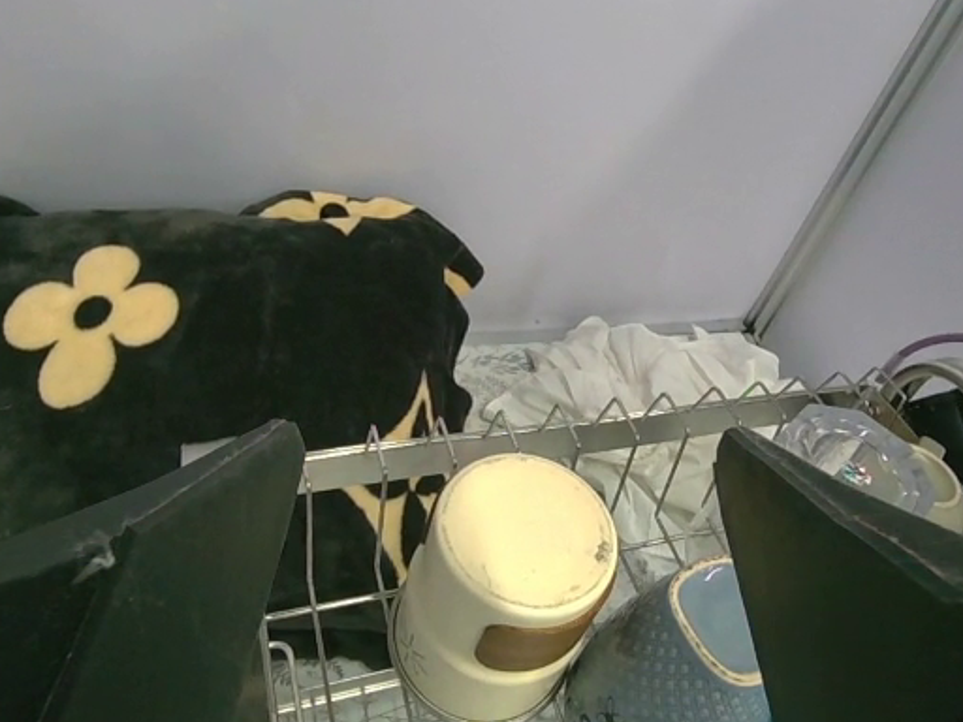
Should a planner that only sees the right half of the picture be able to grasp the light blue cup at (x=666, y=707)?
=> yes
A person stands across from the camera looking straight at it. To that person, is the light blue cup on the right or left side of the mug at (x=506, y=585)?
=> left
